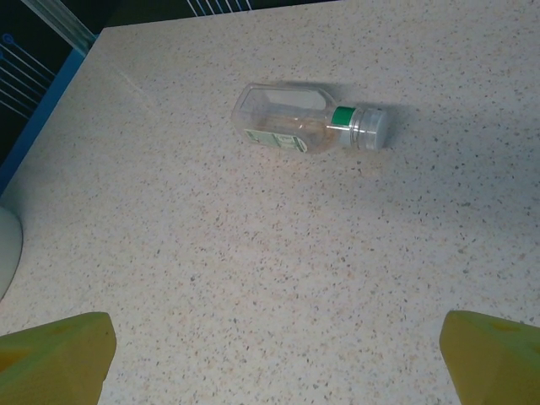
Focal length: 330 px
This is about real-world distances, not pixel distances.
measured distance the spot at (447, 381) to the spot at (404, 27) - 38.4 centimetres
camera range to the spot at (404, 27) - 39.9 centimetres
the spot at (487, 145) camera distance - 30.8 centimetres
lens-to-spot at (126, 104) distance - 54.6 centimetres
the spot at (436, 144) depth - 32.6 centimetres
